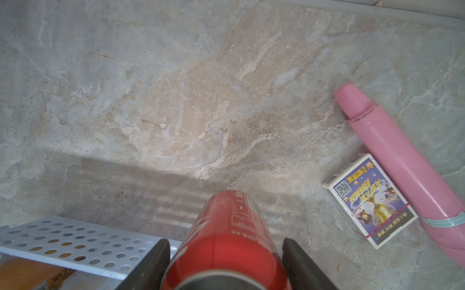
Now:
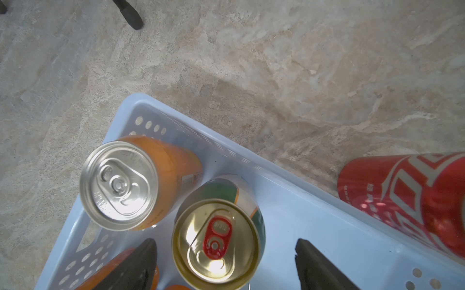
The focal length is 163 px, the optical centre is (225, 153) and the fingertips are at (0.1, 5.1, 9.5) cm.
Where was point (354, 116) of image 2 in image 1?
[209, 155]
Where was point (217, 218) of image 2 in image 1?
out of view
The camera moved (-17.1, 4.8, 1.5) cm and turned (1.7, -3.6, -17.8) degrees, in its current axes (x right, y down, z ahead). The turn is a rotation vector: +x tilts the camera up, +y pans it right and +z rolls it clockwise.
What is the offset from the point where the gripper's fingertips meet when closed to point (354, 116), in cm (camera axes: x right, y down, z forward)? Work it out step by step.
Same point in image 1: (209, 155)
Lens distortion: small
Corrected for the turn = (209, 155) rotated by (-1.7, 3.6, 17.8) degrees = (219, 156)
Shift in x = 219 − 354 = -135 px
Pixels from centre = 219 − 225 = -6 px
Depth = (focal length × move right − pixels from centre × move ahead) ÷ shift = (163 × (-17.1) − (-6) × 1.5) ÷ (-135) = (-2787.3 − (-9)) ÷ (-135) = -2778.3 ÷ (-135) = 20.6 cm
Right of the camera ≈ 16.3 cm
Down from the camera ≈ -4.4 cm
Offset = (right, down, depth) − fingertips = (16.3, -4.4, 20.6) − (0.1, 5.1, 9.5) = (16.2, -9.5, 11.1) cm
If I closed now, would that point be between the fingertips? no
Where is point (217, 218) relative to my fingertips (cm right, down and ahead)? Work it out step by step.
Same point in image 1: out of view, so can't triangulate
Depth ≈ 10.0 cm
Right of the camera ≈ -0.5 cm
Down from the camera ≈ 3.7 cm
Offset = (right, down, depth) − fingertips = (-0.5, 3.7, 10.0) − (0.1, 5.1, 9.5) = (-0.6, -1.4, 0.5) cm
If I closed now, would that point be between the fingertips? maybe
